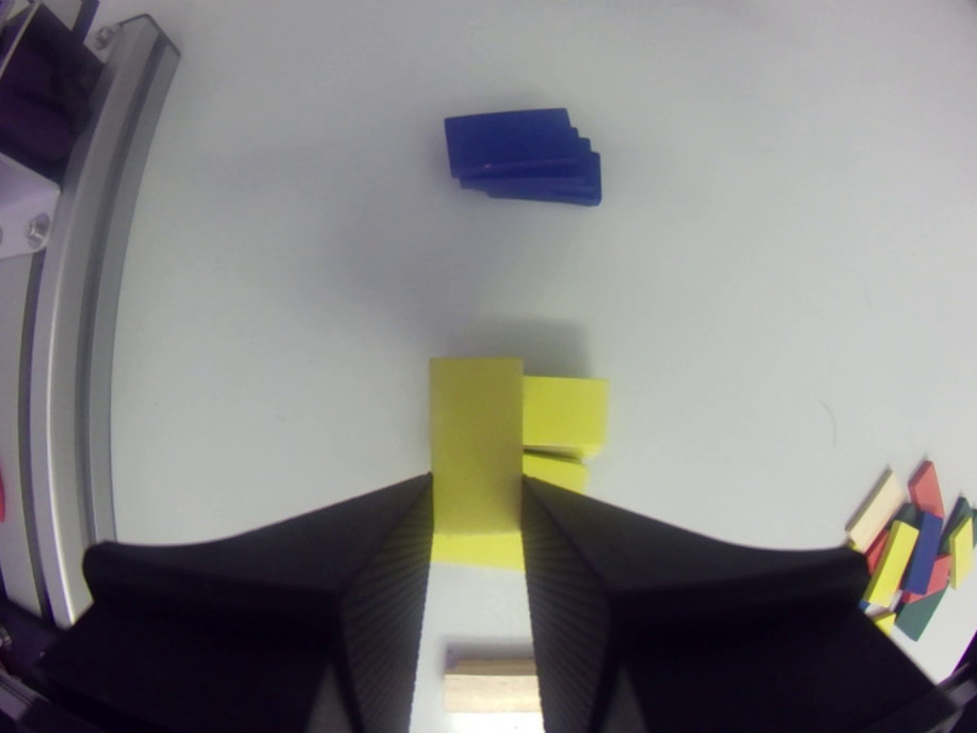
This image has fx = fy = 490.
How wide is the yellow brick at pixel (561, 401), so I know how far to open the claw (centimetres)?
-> 2.6 centimetres.
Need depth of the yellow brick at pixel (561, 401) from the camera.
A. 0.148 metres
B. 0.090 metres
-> A.
